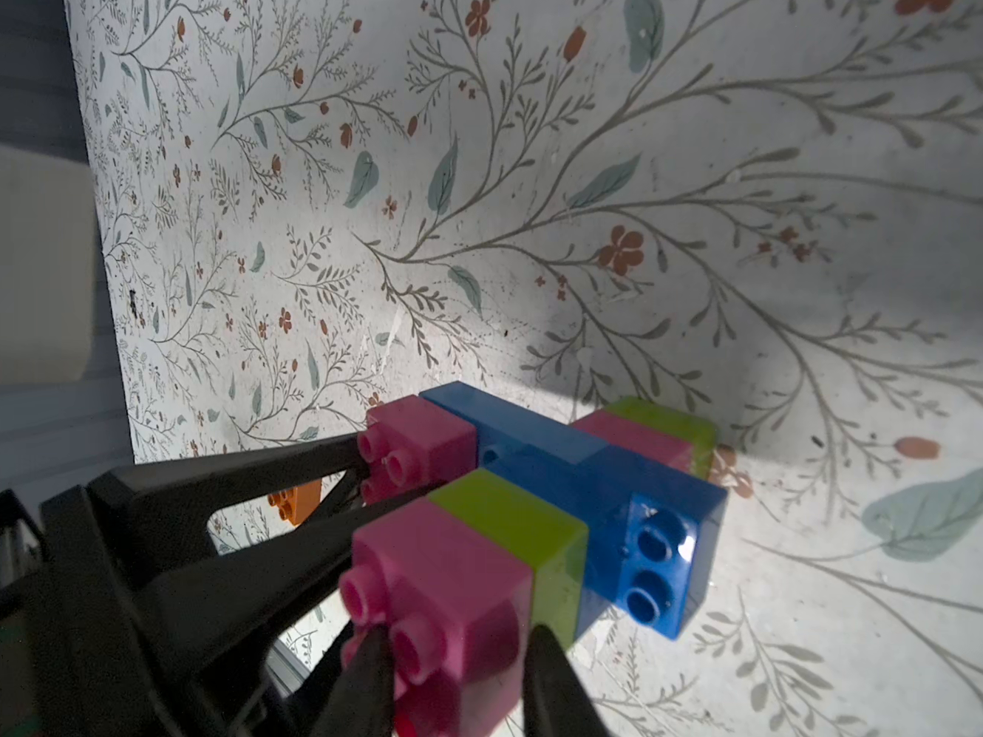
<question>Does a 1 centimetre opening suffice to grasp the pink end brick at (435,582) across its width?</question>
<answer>No</answer>
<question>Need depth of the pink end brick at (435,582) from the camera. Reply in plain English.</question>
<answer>Measured from the camera, the pink end brick at (435,582) is 9 centimetres away.</answer>
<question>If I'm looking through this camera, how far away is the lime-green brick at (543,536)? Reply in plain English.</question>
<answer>Along the camera's viewing axis, the lime-green brick at (543,536) is 10 centimetres out.</answer>
